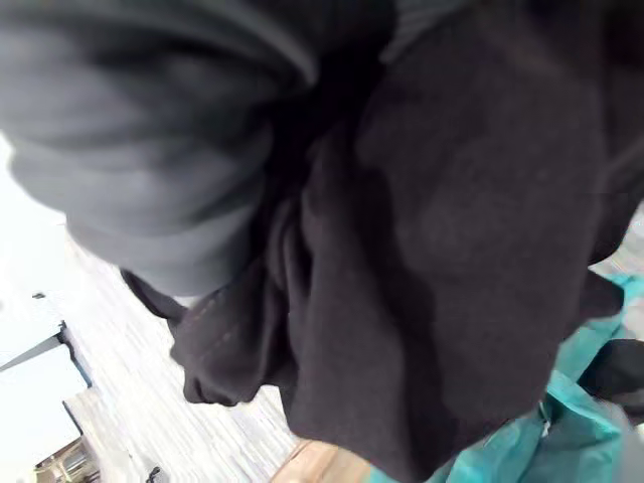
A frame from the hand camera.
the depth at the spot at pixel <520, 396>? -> ~86 millimetres
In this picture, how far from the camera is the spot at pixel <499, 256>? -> ~76 millimetres
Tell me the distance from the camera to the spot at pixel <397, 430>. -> ~75 millimetres
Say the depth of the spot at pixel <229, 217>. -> ~73 millimetres
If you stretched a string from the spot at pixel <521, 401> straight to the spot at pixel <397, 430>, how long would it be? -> ~38 millimetres
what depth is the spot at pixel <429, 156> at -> ~68 millimetres
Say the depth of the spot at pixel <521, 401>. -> ~86 millimetres
